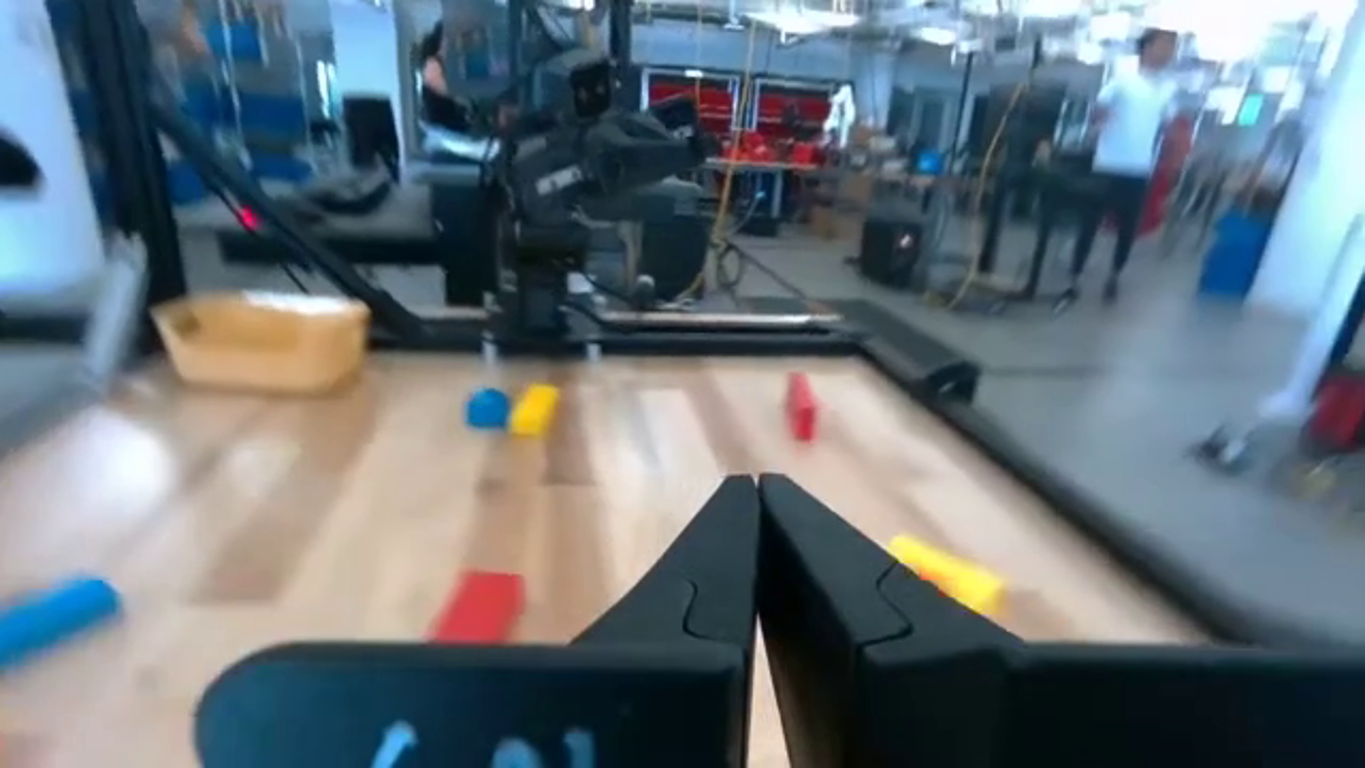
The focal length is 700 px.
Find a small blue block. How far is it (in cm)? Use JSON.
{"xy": [491, 404], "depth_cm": 57.1}
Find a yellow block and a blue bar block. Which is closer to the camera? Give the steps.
Yellow block: pixel (965, 579), depth ≈ 37.1 cm
Blue bar block: pixel (54, 615), depth ≈ 31.5 cm
Comparison: 31.5 < 37.1
Closer to the camera: blue bar block
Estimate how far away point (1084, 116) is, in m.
4.39
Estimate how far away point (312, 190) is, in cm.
108.3
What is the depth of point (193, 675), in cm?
30.7
